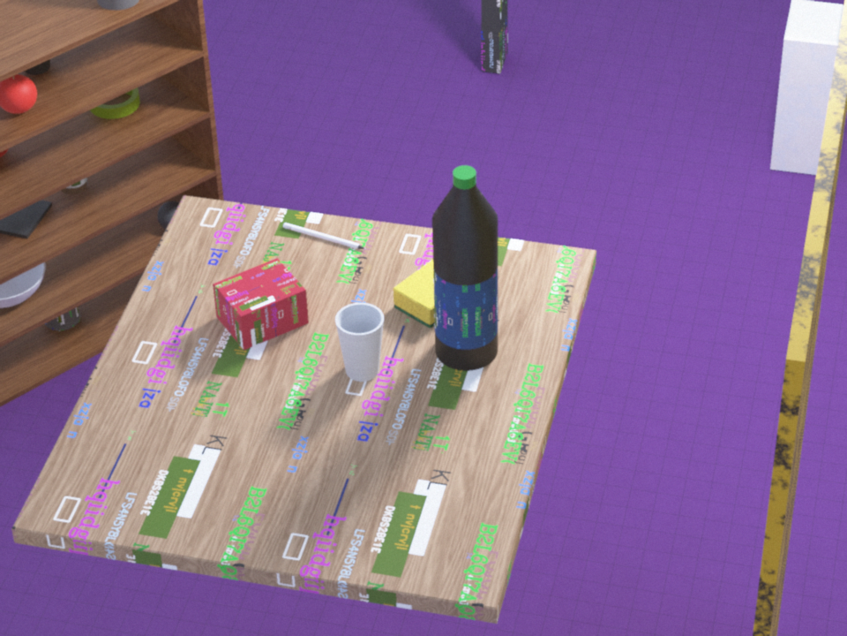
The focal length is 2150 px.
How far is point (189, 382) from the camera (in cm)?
296.3
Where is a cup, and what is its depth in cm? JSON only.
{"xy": [360, 339], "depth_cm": 289.3}
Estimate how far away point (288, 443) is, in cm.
286.8
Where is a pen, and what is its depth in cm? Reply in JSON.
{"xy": [323, 236], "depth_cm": 318.4}
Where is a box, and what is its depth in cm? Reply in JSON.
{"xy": [260, 303], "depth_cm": 298.6}
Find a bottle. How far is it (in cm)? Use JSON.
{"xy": [465, 276], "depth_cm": 285.4}
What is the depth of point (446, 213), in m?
2.82
